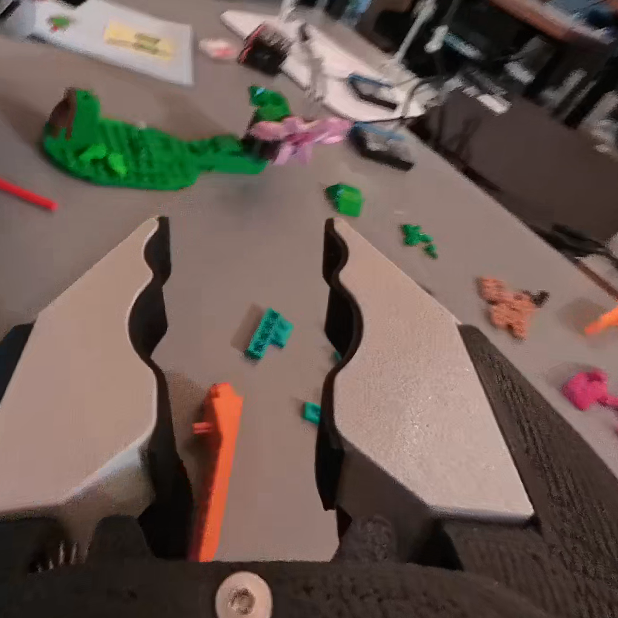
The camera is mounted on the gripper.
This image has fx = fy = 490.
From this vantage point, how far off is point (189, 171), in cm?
Close to 29.5 cm.
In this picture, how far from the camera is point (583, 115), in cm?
The camera is 180.8 cm from point (583, 115).
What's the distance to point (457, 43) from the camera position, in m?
I'd estimate 2.198 m.
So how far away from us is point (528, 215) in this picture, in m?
Estimated at 0.512 m.
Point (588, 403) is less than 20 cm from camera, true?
no
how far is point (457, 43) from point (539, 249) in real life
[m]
I'd say 2.144 m.
